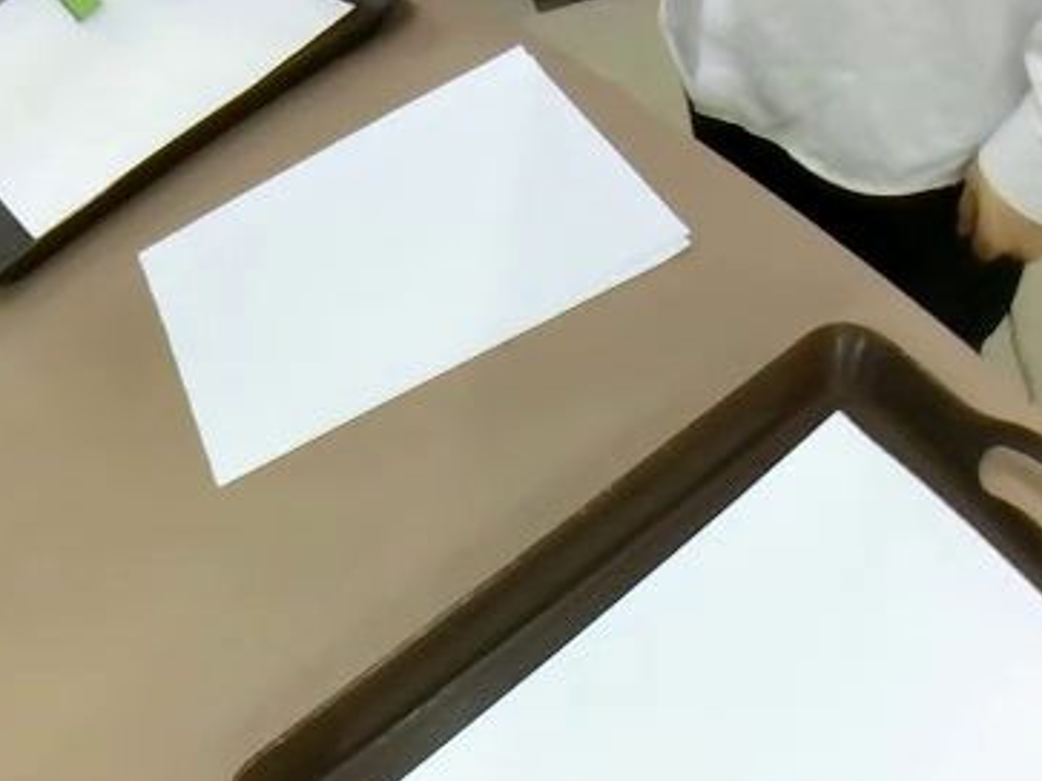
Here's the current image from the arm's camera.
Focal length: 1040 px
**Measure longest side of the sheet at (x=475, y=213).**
299mm

